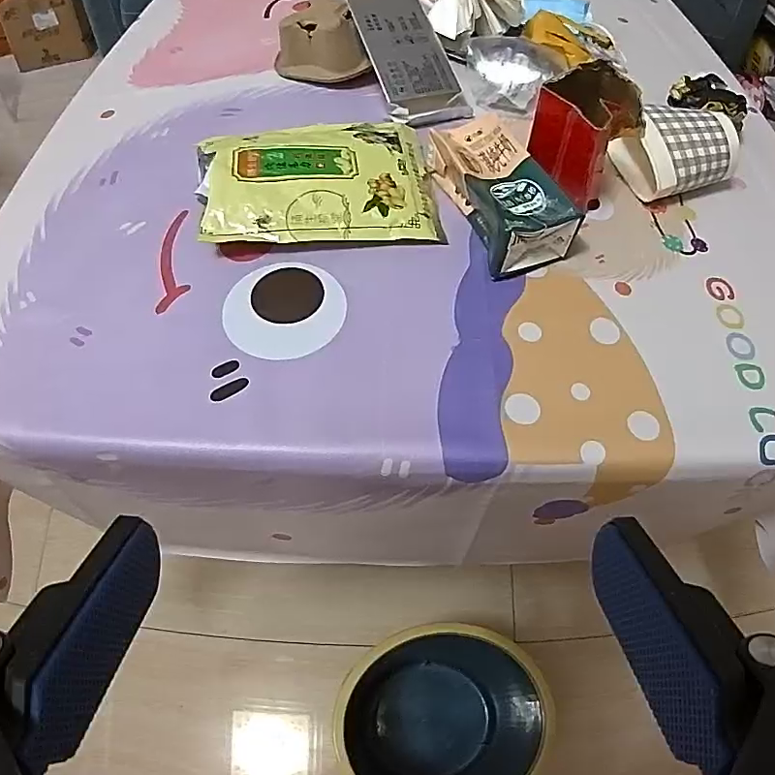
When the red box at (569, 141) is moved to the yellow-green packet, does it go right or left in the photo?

Left

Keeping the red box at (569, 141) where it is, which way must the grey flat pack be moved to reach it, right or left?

Right

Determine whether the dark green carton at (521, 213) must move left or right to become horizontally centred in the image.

Left

